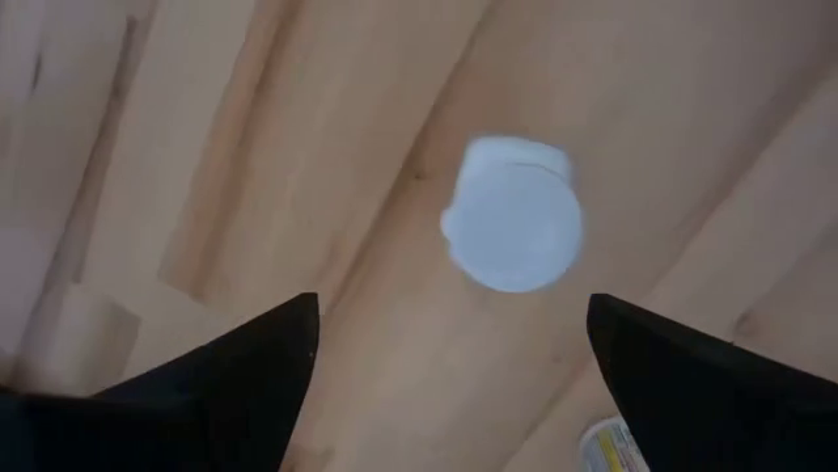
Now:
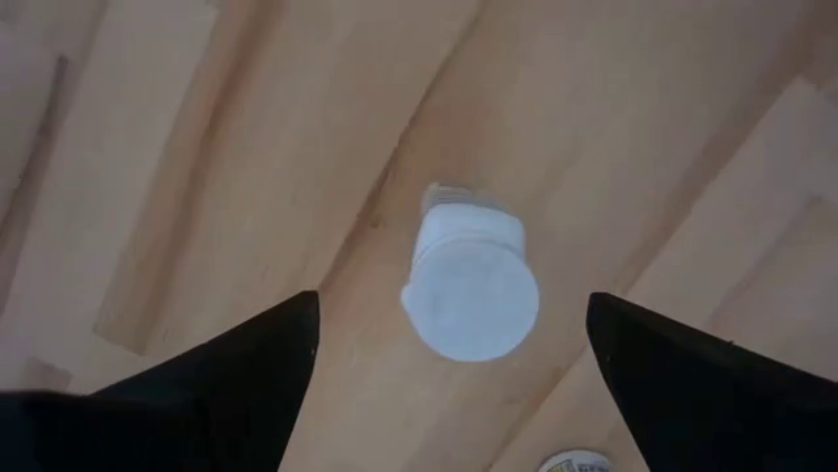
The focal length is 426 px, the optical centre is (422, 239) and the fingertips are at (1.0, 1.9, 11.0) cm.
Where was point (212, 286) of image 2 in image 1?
[263, 238]
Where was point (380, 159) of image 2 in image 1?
[422, 113]
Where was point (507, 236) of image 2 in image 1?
[551, 165]
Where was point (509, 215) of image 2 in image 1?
[554, 150]
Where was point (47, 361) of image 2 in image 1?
[121, 303]
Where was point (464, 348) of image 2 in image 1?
[506, 275]
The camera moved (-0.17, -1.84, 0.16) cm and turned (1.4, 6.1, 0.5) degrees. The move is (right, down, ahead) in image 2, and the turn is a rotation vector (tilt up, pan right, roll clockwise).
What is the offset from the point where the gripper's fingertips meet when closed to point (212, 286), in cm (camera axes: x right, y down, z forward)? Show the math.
In image 1: (263, 238)
Lens distortion: small
With the camera's turn undone = (263, 238) rotated by (-1.4, -6.1, -0.5) degrees = (209, 250)
Parallax in y = 250 - 286 = -36 px
Pixels from centre = 250 - 239 = 11 px
Depth = (focal length * move down - pixels from centre * move ahead) / parallax = (426 * (-1.84) - 11 * 0.16) / (-36) = (-783.84 - 1.76) / (-36) = -785.6 / (-36) = 21.8 cm
Right of the camera = (x - centre x) * depth / focal length = (212 - 422) * 21.8 / 426 = -10.7 cm
Down from the camera = (y - centre y) * depth / focal length = (286 - 239) * 21.8 / 426 = 2.4 cm
Offset = (right, down, depth) - fingertips = (-10.7, 2.4, 21.8) - (1.0, 1.9, 11.0) = (-11.7, 0.5, 10.8) cm
Between the fingers? no
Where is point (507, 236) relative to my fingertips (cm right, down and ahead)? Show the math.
In image 1: (551, 165)
Lens distortion: small
With the camera's turn undone = (551, 165) rotated by (-1.4, -6.1, -0.5) degrees = (502, 177)
Parallax in y = 177 - 236 = -59 px
Pixels from centre = 177 - 239 = -62 px
Depth = (focal length * move down - pixels from centre * move ahead) / parallax = (426 * (-1.84) - (-62) * 0.16) / (-59) = (-783.84 - (-9.92)) / (-59) = -773.92 / (-59) = 13.1 cm
Right of the camera = (x - centre x) * depth / focal length = (507 - 422) * 13.1 / 426 = 2.6 cm
Down from the camera = (y - centre y) * depth / focal length = (236 - 239) * 13.1 / 426 = -0.1 cm
Offset = (right, down, depth) - fingertips = (2.6, -0.1, 13.1) - (1.0, 1.9, 11.0) = (1.6, -2.0, 2.1) cm
Between the fingers? no
